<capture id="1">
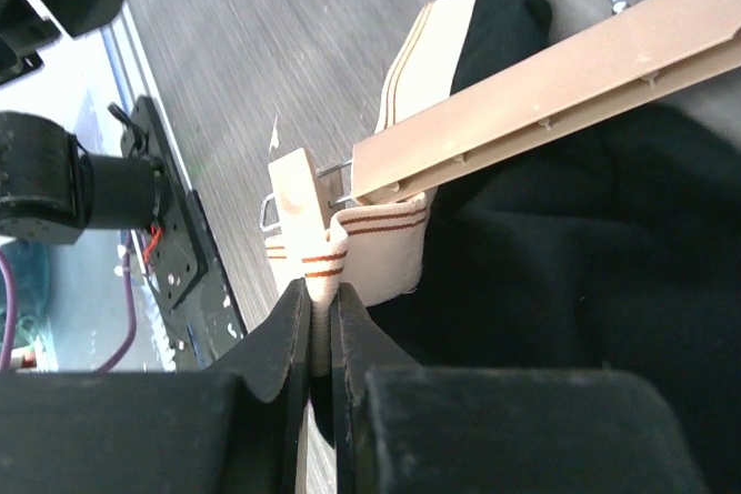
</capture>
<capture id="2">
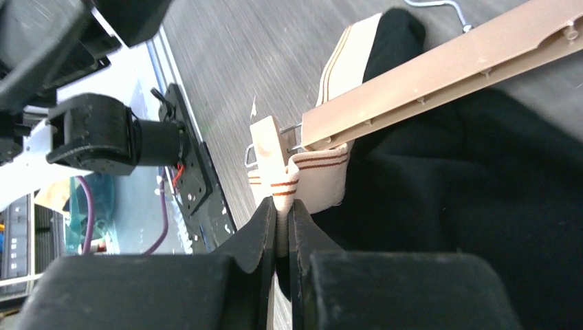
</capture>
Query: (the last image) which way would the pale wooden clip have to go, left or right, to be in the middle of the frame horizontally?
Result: left
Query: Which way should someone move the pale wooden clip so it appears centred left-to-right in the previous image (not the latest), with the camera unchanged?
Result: left
